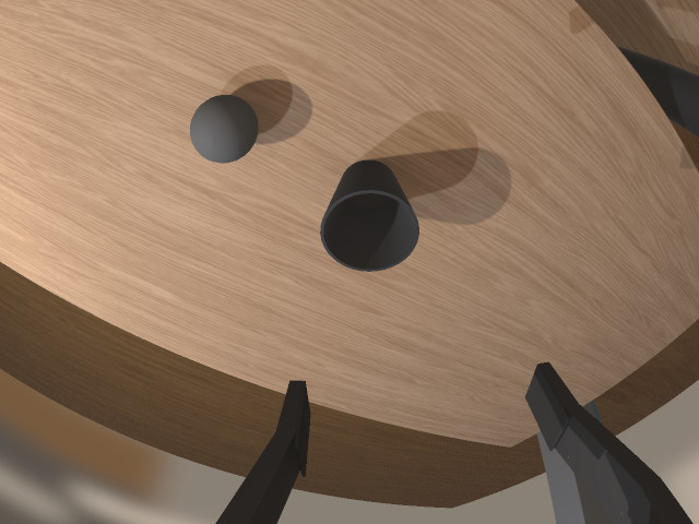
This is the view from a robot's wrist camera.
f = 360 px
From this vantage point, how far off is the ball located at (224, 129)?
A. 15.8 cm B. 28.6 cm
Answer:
B
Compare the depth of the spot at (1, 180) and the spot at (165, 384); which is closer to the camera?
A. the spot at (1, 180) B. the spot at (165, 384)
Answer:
A
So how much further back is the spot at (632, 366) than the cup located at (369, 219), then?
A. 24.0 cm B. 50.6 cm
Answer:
A
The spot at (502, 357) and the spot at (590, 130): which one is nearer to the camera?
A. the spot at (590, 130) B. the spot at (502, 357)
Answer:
A
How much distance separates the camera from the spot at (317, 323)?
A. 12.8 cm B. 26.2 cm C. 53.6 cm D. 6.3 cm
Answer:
C
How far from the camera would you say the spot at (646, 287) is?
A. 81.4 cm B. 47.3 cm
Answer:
B
